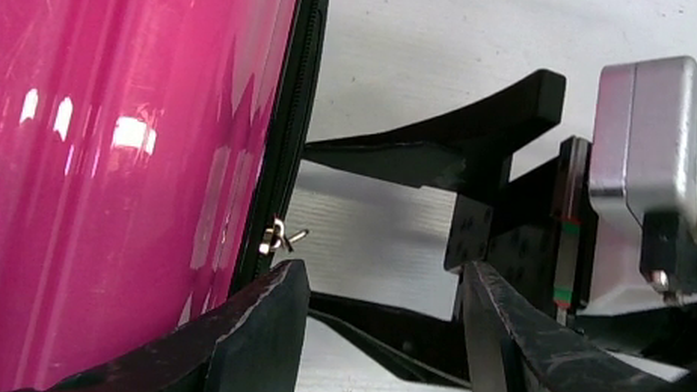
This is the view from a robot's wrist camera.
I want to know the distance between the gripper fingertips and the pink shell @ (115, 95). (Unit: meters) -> 0.074 meters
